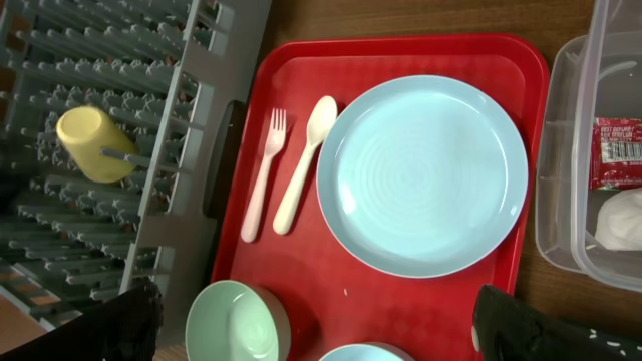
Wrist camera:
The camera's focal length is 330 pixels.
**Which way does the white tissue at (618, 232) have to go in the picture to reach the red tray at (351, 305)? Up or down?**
down

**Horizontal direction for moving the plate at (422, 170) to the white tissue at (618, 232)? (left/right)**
right

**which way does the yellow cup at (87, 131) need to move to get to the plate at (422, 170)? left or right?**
right

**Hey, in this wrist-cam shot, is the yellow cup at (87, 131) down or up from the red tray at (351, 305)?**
up

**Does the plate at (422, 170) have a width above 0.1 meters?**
yes

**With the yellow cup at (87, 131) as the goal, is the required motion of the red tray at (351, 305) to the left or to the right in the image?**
left

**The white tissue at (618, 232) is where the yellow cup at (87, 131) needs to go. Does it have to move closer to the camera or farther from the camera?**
closer

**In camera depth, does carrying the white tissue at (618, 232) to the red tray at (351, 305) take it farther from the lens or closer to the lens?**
farther

